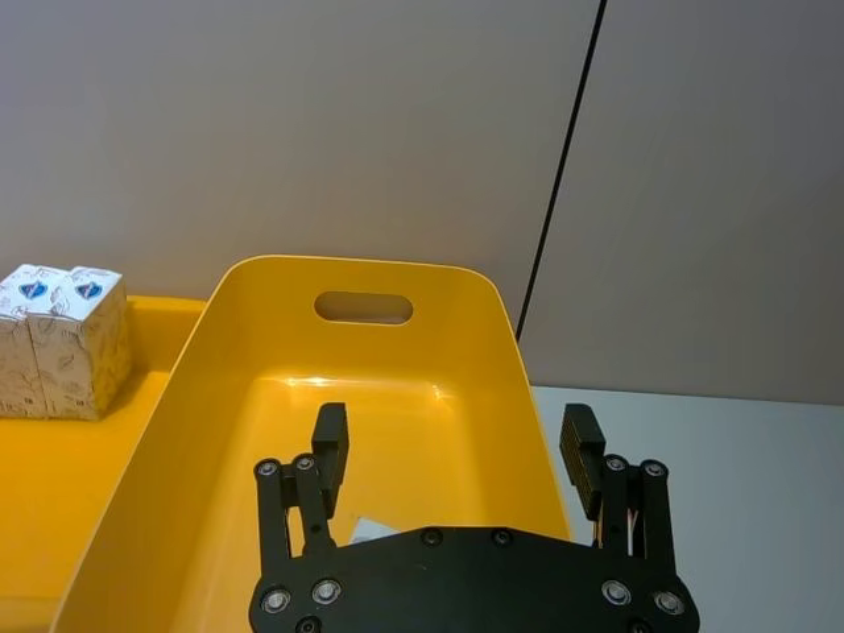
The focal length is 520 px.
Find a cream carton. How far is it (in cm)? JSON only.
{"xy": [81, 335], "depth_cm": 34.2}
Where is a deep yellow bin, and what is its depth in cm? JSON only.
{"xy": [446, 447], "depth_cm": 41.6}
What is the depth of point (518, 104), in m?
0.342
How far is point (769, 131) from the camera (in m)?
0.352
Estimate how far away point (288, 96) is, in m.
0.337
